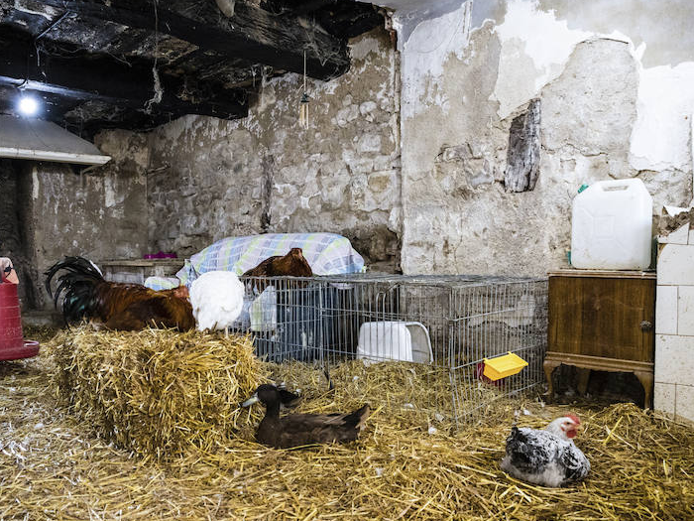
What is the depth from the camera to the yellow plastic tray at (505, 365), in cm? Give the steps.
Edges: (482, 373), (527, 362)
True size across the line of sight ≈ 24.6 cm
Size in the image = √((527 − 482)² + (373 − 362)²) = 46 px
Focal length ≈ 510 px
Distance = focal length × true size / size in the image = 510 × 24.6 / 46 = 272.7 cm
